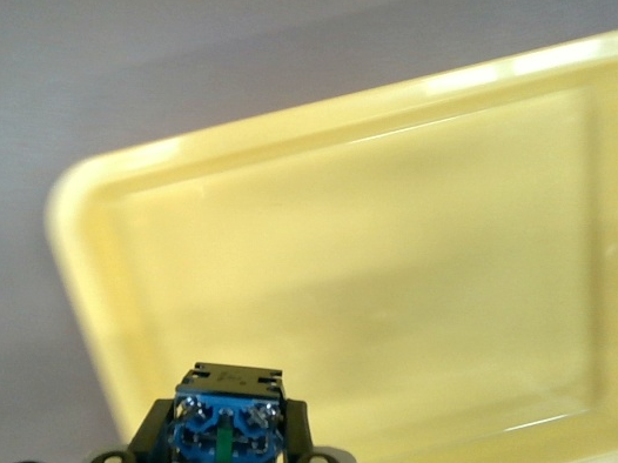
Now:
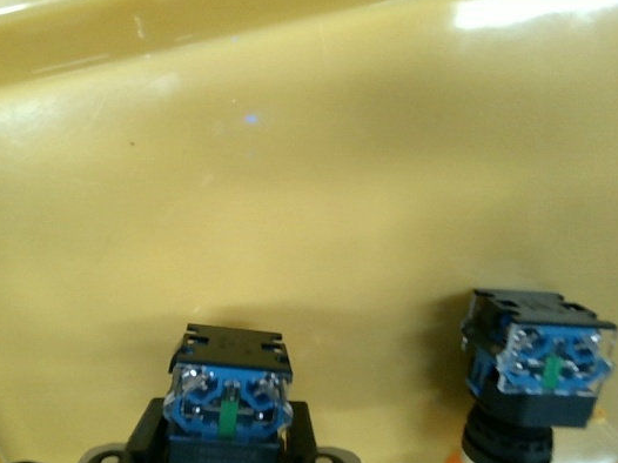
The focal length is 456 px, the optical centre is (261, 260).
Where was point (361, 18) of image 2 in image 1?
[395, 132]
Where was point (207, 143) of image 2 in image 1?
[310, 201]
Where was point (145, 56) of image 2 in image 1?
[279, 155]
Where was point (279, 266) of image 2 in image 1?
[350, 270]
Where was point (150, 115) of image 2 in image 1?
[279, 187]
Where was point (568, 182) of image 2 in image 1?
[510, 214]
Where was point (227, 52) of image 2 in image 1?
[323, 152]
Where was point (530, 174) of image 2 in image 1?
[490, 211]
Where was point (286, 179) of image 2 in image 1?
[354, 219]
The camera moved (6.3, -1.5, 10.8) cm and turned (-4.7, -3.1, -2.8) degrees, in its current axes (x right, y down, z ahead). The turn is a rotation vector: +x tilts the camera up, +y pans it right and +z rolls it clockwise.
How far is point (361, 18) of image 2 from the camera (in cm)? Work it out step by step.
Match in image 1: (395, 132)
Lens distortion: small
With the camera's turn undone = (395, 132) rotated by (4.7, 3.1, 2.8) degrees = (434, 96)
Shift in y = 96 - 18 = 78 px
Pixels from centre = 96 - 260 = -164 px
Depth = (focal length * move down - pixels from centre * move ahead) / shift = (456 * (-1.5) - (-164) * 10.8) / 78 = (-684 - (-1771.2)) / 78 = 1087.2 / 78 = 13.9 cm
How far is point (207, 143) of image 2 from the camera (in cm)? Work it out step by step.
Match in image 1: (310, 201)
Lens distortion: small
With the camera's turn undone = (310, 201) rotated by (4.7, 3.1, 2.8) degrees = (340, 165)
Shift in x = 340 - 207 = 133 px
Pixels from centre = 340 - 261 = 79 px
Depth = (focal length * move right - pixels from centre * move ahead) / shift = (456 * 6.3 - 79 * 10.8) / 133 = (2872.8 - 853.2) / 133 = 2019.6 / 133 = 15.2 cm
